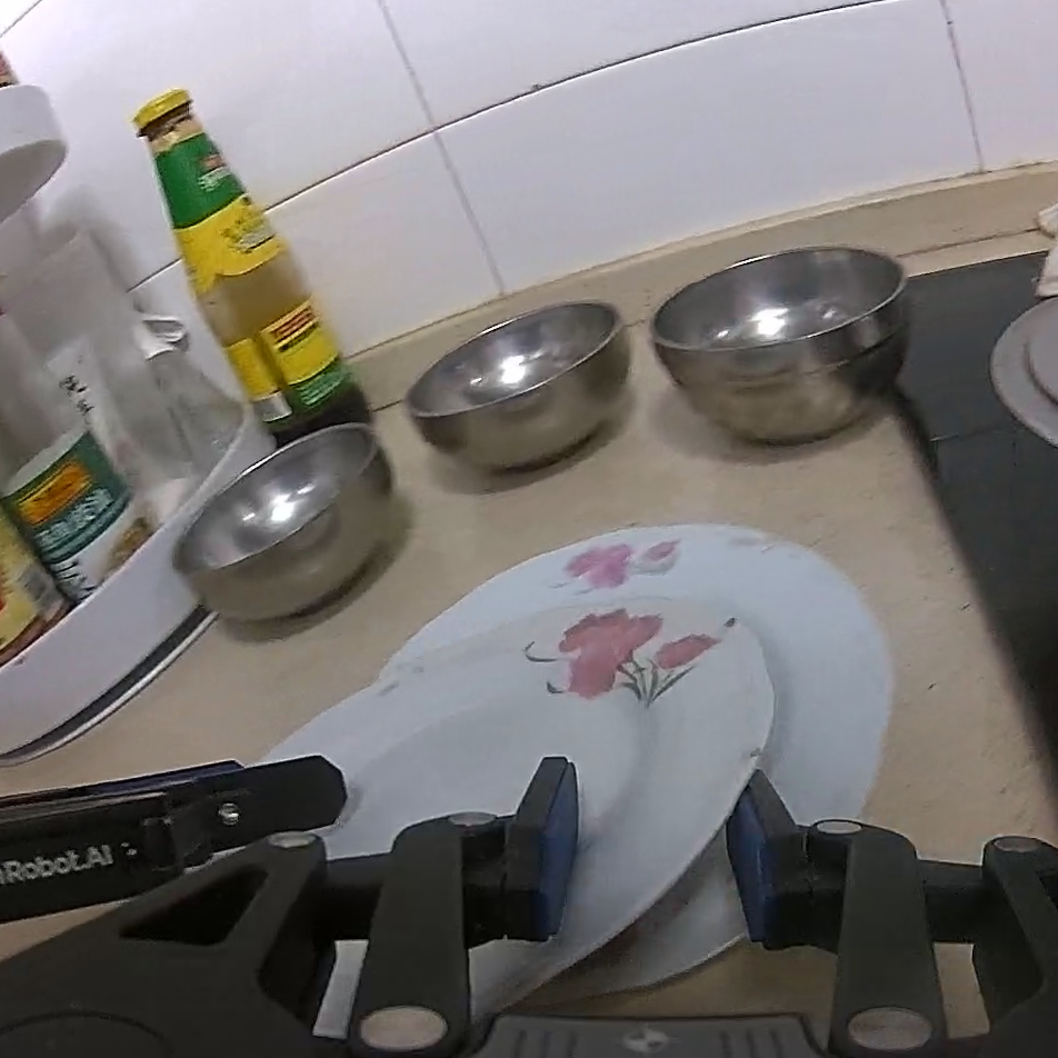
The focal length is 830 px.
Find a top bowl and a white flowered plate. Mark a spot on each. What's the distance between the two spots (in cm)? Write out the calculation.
Top bowl: at (559, 393), depth ≈ 33.2 cm
White flowered plate: at (405, 750), depth ≈ 18.2 cm
Difference in the image plane ≈ 11.7 cm
Depth difference = 33.2 − 18.2 = 15.0 cm
Distance = √(difference in the image plane² + depth difference²) = √(11.7² + 15.0²) = 19.0 cm
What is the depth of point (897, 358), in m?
0.289
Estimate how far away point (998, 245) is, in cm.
42.8
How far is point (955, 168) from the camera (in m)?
0.434
